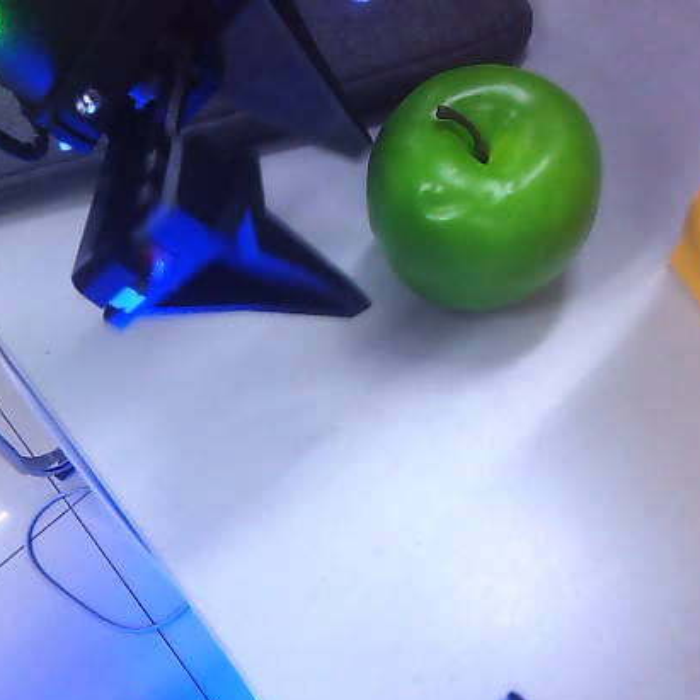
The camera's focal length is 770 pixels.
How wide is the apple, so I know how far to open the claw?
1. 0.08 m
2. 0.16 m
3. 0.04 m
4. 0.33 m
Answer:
1
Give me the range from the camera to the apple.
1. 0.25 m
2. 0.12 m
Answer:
1
